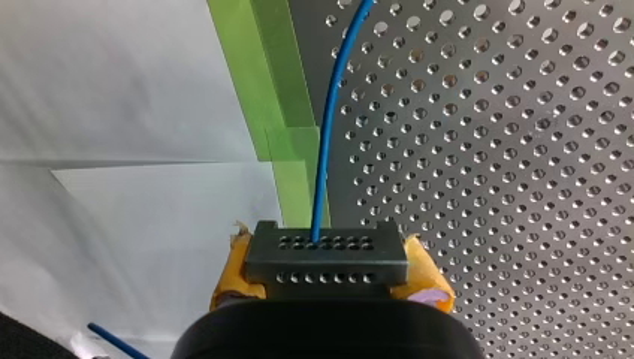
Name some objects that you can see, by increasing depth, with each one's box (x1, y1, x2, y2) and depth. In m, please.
green tape: [208, 0, 318, 227]; 0.295 m
perforated metal sheet: [290, 0, 634, 358]; 0.315 m
white paper sheet: [0, 0, 256, 166]; 0.333 m
white paper sheet: [0, 163, 281, 358]; 0.440 m

